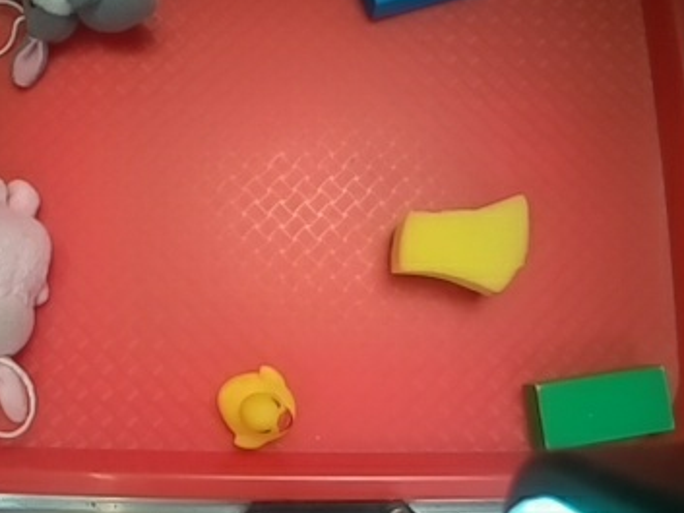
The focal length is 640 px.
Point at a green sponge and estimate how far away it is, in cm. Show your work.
Pixel: (601, 407)
Endpoints: (527, 419), (671, 398)
Apparent size = √((671 - 527)² + (419 - 398)²) = 146 px
Actual size ≈ 6.7 cm
Depth = focal length × actual size / apparent size = 640 × 6.7 / 146 = 29.4 cm
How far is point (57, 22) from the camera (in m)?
0.272
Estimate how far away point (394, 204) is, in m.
0.298
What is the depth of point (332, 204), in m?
0.297
